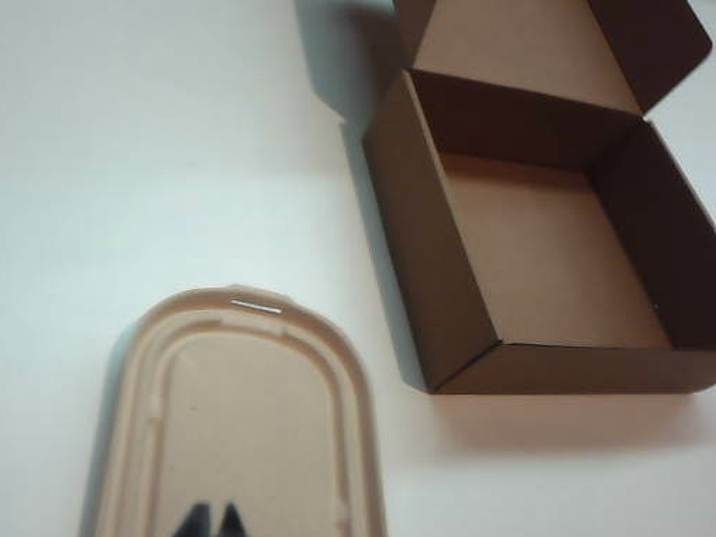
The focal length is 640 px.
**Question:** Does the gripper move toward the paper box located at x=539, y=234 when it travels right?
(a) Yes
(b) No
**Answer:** a

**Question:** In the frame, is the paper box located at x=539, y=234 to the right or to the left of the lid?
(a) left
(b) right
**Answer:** b

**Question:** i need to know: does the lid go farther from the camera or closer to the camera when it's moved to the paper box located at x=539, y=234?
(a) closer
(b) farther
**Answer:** b

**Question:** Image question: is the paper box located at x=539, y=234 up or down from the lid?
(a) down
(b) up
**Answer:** b

